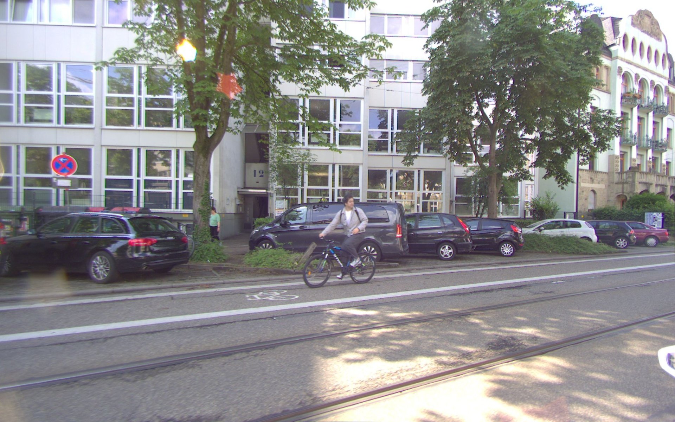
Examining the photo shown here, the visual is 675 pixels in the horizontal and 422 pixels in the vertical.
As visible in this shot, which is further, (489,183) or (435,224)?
(489,183)

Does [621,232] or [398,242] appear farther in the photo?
[621,232]

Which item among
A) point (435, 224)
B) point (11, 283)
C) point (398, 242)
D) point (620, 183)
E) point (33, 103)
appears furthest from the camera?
point (620, 183)

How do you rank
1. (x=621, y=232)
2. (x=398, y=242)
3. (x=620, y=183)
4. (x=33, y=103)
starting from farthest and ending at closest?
1. (x=620, y=183)
2. (x=621, y=232)
3. (x=33, y=103)
4. (x=398, y=242)

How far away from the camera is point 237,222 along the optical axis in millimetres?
20217

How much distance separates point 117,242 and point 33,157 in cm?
1739

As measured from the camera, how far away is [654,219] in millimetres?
24343

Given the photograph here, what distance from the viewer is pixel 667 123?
3768 centimetres

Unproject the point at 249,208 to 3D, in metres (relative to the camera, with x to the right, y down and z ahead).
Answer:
(-5.48, -0.29, 21.02)

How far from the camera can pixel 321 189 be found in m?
20.5

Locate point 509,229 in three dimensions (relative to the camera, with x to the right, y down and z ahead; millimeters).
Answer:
(6574, 581, 13429)

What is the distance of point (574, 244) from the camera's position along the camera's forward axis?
14895 millimetres

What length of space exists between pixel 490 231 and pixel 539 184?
22051 millimetres

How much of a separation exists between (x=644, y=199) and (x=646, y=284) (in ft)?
81.4

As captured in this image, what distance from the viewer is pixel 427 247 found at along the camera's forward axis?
39.1 ft

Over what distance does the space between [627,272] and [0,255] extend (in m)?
14.5

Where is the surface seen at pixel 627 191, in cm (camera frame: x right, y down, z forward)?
(2508, -182, 3020)

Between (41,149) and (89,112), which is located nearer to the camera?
(89,112)

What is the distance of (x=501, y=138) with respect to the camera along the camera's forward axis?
17.5 meters

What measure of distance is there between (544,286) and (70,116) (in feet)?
66.4

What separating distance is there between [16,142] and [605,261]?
24614mm

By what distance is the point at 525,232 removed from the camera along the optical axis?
15888 mm

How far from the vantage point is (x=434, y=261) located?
10.6 meters
